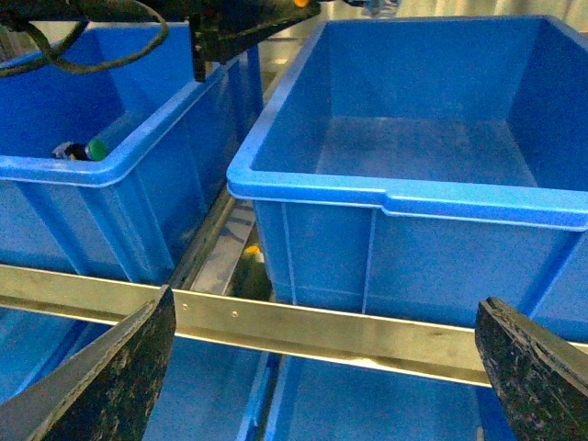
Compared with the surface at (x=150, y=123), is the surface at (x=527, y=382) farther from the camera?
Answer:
No.
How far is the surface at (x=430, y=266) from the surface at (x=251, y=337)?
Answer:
19.6 cm.
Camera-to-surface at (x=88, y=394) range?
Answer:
6.5 cm.
